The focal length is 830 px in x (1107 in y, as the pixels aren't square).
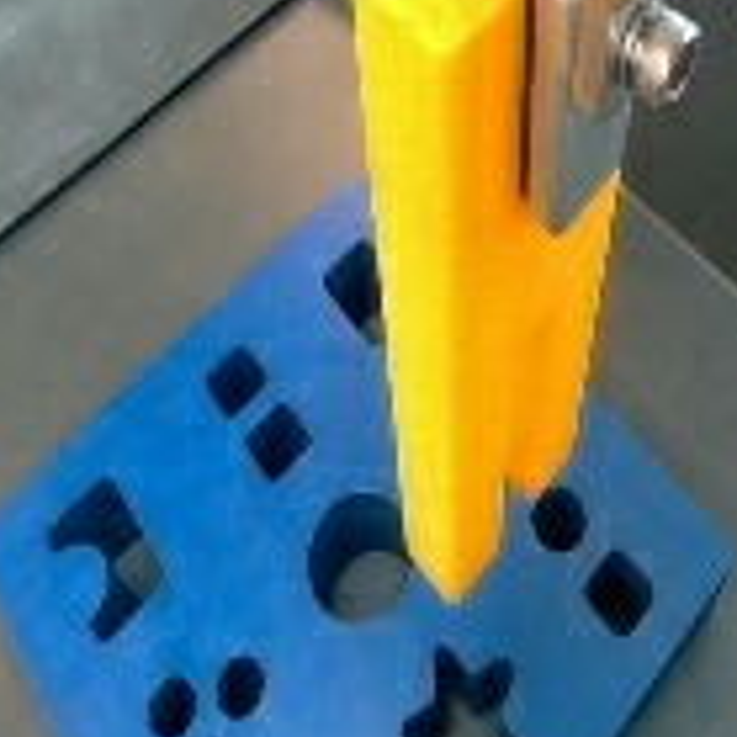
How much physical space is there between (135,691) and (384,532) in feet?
0.36

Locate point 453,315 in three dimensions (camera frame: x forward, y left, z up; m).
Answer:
(0.151, -0.016, 0.007)

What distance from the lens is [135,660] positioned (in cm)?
34.0

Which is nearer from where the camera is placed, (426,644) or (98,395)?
(426,644)

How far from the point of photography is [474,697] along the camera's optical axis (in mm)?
331

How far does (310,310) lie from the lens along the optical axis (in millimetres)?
395

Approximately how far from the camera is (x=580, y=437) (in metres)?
0.35

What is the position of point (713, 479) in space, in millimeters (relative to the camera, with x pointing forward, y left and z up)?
(385, -166, -41)

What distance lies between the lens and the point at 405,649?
326 mm

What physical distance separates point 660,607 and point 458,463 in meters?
0.17

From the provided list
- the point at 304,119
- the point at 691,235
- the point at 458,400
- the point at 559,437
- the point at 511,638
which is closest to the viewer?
the point at 458,400

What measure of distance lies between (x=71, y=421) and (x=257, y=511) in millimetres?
140

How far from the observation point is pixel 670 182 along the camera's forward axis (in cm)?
43.4

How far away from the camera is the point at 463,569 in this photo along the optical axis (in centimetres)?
23.0

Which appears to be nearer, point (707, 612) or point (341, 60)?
point (707, 612)

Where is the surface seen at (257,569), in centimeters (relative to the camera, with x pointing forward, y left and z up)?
(34.8, 4.4, -6.1)

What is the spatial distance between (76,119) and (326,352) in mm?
224

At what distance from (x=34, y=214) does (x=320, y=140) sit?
17.0cm

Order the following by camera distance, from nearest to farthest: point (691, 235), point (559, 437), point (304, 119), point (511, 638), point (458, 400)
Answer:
point (458, 400), point (559, 437), point (511, 638), point (691, 235), point (304, 119)

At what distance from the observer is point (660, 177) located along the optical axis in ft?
1.44

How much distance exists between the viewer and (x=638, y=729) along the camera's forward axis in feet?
1.14

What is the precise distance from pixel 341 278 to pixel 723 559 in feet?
0.66

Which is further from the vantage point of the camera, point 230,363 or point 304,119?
point 304,119
